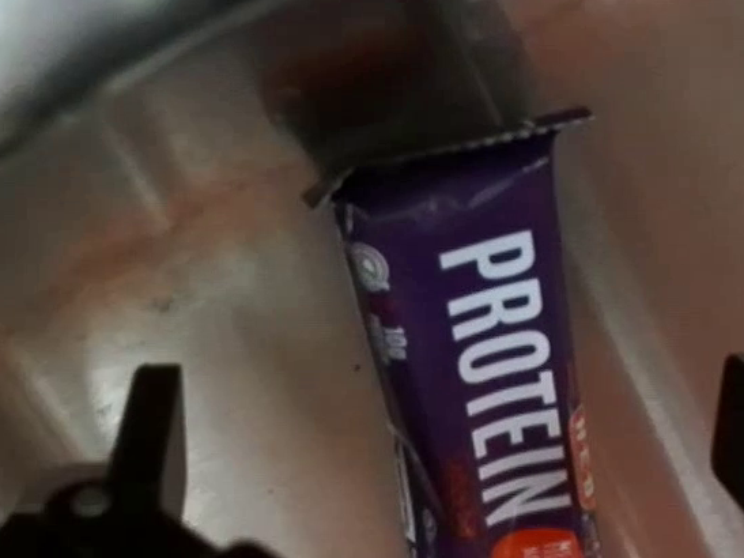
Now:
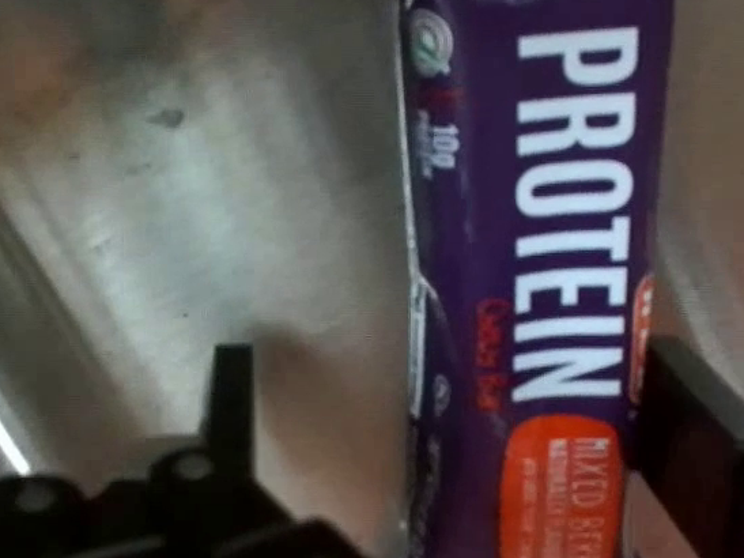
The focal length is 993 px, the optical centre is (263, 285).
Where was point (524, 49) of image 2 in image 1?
[444, 262]
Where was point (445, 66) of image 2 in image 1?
[385, 283]
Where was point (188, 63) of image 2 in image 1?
[174, 261]
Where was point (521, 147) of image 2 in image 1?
[456, 333]
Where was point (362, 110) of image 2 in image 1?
[319, 296]
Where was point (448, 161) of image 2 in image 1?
[400, 353]
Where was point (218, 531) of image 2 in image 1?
on the gripper
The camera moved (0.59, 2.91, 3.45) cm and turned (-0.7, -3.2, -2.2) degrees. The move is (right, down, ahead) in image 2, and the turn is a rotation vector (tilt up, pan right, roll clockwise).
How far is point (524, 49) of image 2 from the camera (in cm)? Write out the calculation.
Match in image 1: (444, 262)
Lens distortion: small
Without the rotation = (444, 262) rotated by (0.7, 3.2, 2.2) degrees = (503, 258)
Disparity in y = 258 - 49 = 209 px
Pixels from centre = 258 - 285 = -27 px
Depth = (focal length · move down - pixels from centre · move ahead) / disparity = (993 · 2.91 - (-27) · 3.45) / 209 = (2889.63 - (-93.15)) / 209 = 2982.78 / 209 = 14.3 cm
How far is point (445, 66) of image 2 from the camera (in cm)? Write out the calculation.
Match in image 1: (385, 283)
Lens distortion: small
Without the rotation = (385, 283) rotated by (0.7, 3.2, 2.2) degrees = (442, 277)
Disparity in y = 277 - 66 = 211 px
Pixels from centre = 277 - 285 = -8 px
Depth = (focal length · move down - pixels from centre · move ahead) / disparity = (993 · 2.91 - (-8) · 3.45) / 211 = (2889.63 - (-27.6)) / 211 = 2917.23 / 211 = 13.8 cm
